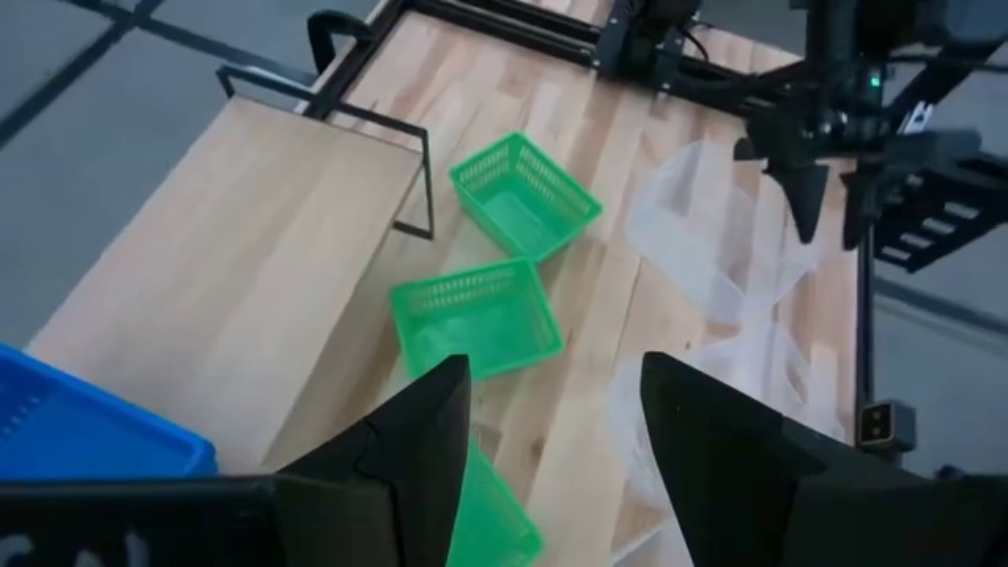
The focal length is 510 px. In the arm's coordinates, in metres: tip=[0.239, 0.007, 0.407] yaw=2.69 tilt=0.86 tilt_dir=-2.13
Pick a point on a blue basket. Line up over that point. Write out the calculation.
Blue basket: at (79, 433)
Spot straight below the gripper: (463, 525)
Offset right in the image ≈ -0.258 m
Offset up in the image ≈ 0.038 m
Image right, in the arm's axes = (cos(yaw), sin(yaw)) = (cos(2.69), sin(2.69)) = (-0.900, 0.436)
Image up, in the arm's axes = (-sin(yaw), cos(yaw)) = (-0.436, -0.900)
Move = offset right * image right + offset up * image up = -0.258 * (-0.900, 0.436) + 0.038 * (-0.436, -0.900) = (0.216, -0.147) m
Target = tip + move = (0.239, 0.007) + (0.216, -0.147) = (0.455, -0.140) m
Distance to move = sqrt(0.216^2 + (-0.147)^2) = 0.261 m
Lined up to begin with (within 0.02 m)? 0.261 >= 0.02, so no
